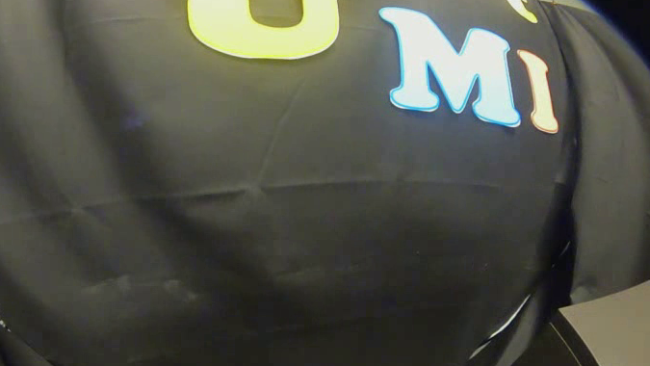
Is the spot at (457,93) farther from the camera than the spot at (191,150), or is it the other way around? the spot at (457,93)
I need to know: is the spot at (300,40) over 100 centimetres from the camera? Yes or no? no
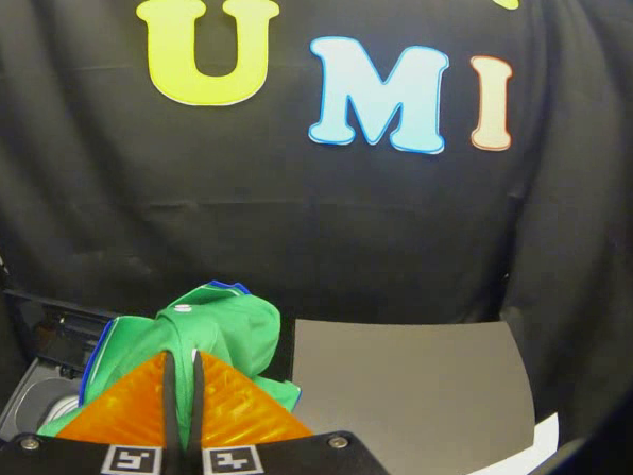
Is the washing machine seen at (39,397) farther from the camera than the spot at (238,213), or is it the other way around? the spot at (238,213)
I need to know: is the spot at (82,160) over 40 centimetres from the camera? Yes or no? yes
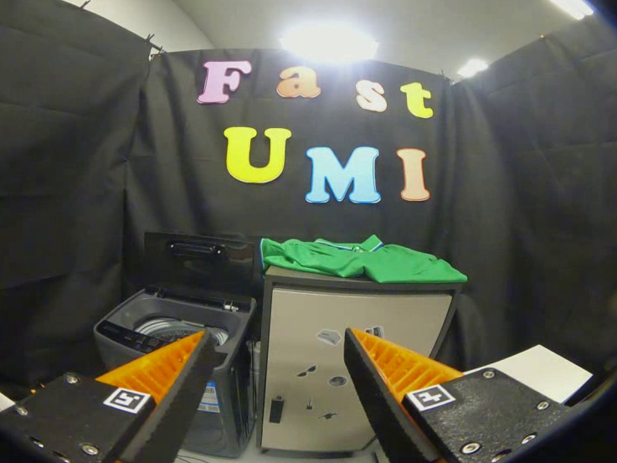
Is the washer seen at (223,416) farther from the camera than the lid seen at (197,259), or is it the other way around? the lid
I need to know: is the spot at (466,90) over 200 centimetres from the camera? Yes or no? no
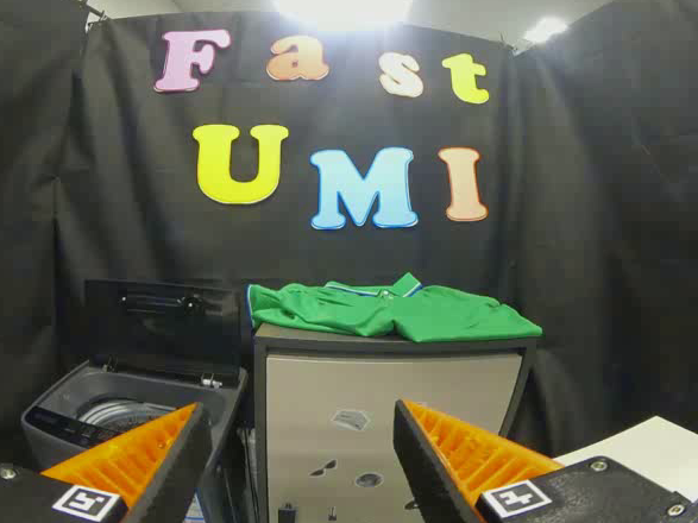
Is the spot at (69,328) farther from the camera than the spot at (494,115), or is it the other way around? the spot at (494,115)
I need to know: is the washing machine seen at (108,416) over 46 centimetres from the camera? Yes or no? yes
